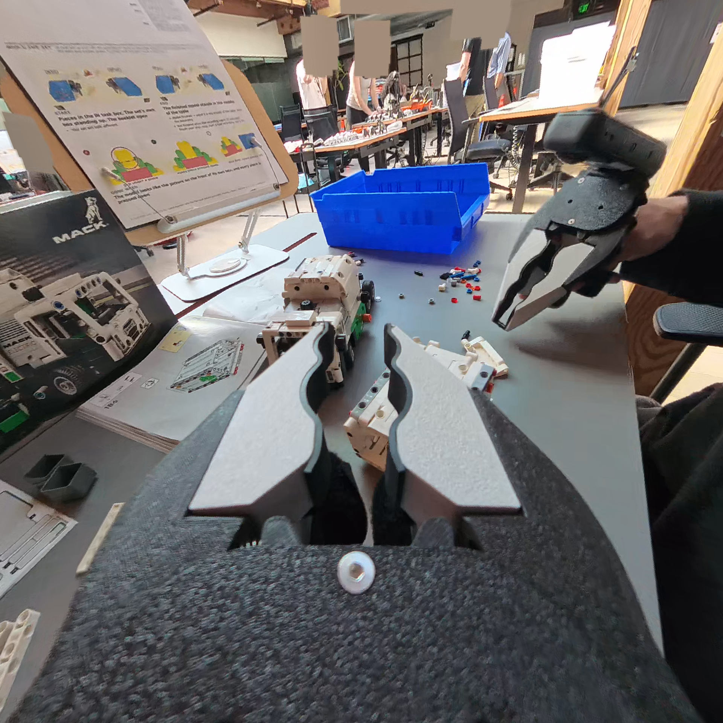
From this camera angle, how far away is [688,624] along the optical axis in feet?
0.528

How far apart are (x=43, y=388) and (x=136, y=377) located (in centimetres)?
8.0

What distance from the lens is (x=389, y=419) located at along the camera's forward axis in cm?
20.7

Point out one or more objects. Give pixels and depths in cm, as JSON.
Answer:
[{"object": "blue bin", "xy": [403, 207], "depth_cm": 50.8}, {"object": "open booklet", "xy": [176, 371], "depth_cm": 36.7}, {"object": "truck", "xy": [324, 301], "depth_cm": 30.9}, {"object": "instruction stand", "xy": [137, 98], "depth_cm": 43.4}]

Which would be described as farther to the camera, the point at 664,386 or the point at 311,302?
the point at 664,386

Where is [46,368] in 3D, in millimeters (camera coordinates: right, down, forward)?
(-331, 7, 320)

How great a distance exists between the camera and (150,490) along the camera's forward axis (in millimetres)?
66

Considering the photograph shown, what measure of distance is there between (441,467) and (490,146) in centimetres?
351.8

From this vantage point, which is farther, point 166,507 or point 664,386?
point 664,386

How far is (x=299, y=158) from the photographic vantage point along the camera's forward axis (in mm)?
2859

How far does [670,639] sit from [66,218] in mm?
578

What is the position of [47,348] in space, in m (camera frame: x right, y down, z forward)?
(-0.328, -0.014, 0.317)

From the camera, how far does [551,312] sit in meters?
0.368

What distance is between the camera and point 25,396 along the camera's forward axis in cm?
30.8

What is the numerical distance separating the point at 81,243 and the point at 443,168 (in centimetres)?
61.8

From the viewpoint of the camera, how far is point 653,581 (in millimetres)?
168

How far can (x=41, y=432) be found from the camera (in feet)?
1.062

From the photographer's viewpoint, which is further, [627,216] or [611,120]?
[627,216]
